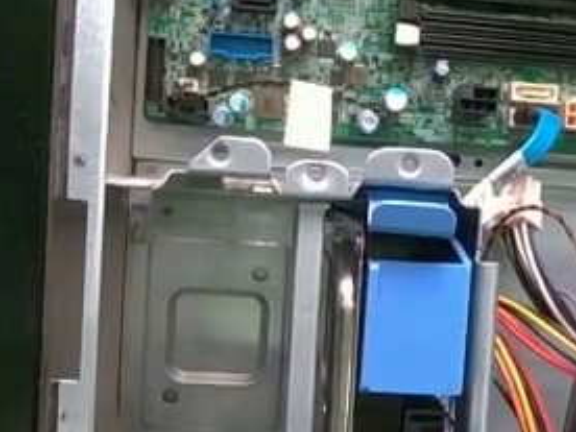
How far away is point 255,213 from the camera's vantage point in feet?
1.021

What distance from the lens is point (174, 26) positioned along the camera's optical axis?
297mm

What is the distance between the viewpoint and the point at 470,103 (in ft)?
0.948

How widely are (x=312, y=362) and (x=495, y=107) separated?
0.157 metres

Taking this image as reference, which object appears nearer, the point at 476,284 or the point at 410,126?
the point at 476,284

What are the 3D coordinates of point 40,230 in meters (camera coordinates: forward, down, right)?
(0.144, 0.003, -0.041)

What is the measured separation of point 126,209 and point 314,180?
0.532ft

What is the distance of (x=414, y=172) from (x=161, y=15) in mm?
167

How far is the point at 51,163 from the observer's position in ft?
0.475

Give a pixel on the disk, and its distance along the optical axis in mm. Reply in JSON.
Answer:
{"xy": [414, 322], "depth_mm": 161}

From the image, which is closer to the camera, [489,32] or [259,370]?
[489,32]

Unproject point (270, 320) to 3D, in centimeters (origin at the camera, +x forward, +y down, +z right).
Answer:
(31.4, 3.9, -0.6)

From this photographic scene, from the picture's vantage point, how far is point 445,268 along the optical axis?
0.524ft

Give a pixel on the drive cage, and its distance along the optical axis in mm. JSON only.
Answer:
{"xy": [218, 345], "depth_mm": 316}

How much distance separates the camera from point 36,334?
145mm

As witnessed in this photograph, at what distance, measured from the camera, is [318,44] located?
29.7 centimetres

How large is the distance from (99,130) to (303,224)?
0.042m

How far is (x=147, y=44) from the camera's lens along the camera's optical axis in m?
0.295

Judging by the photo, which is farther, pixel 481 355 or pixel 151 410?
pixel 151 410
